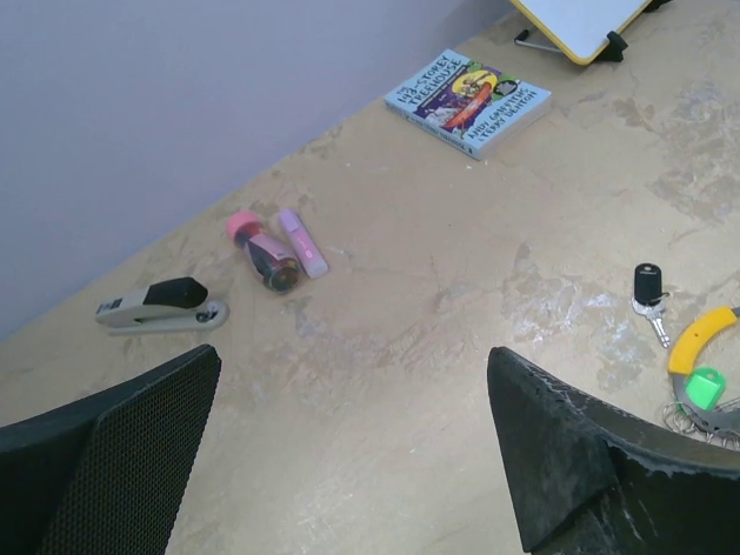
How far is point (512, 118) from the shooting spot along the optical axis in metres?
0.57

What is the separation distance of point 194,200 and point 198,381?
0.56 m

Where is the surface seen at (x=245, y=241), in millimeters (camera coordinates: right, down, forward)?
(-142, -41, 526)

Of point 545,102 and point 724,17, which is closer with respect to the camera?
point 545,102

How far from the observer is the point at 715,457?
0.204 feet

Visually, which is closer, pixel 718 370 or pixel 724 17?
pixel 718 370

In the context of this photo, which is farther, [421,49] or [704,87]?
[421,49]

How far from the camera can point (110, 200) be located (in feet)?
1.89

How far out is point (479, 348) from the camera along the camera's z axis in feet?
1.38

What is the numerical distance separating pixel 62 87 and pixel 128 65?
0.07 meters

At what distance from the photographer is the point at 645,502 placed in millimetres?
63

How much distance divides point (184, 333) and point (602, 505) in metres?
0.51

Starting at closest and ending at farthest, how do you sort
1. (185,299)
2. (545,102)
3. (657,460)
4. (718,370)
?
(657,460), (718,370), (185,299), (545,102)

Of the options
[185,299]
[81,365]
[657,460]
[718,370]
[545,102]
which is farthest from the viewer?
[545,102]

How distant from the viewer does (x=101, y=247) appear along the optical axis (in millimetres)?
602

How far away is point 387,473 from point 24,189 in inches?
19.70

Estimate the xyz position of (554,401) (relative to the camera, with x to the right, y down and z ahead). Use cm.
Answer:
(4.0, 2.7, 9.7)

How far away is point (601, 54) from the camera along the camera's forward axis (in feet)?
2.04

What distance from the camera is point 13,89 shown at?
1.525 feet

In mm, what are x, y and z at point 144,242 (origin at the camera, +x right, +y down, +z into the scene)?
(-310, -48, 630)

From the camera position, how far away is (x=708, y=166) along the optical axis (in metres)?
0.48

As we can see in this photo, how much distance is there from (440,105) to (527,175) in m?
0.17

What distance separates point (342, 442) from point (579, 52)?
56.7 cm
